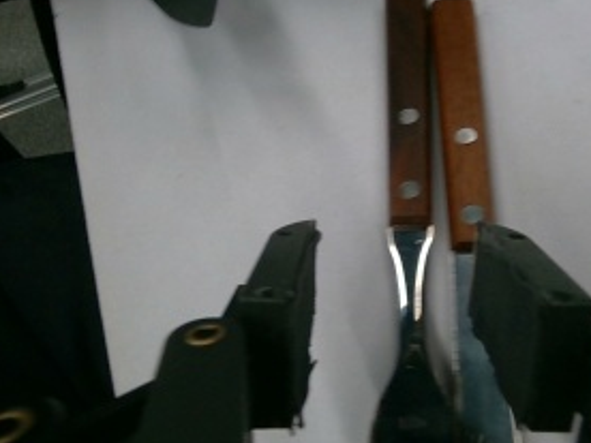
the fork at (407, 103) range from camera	5.9 inches
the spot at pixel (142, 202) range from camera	6.8 inches
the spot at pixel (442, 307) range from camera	5.1 inches
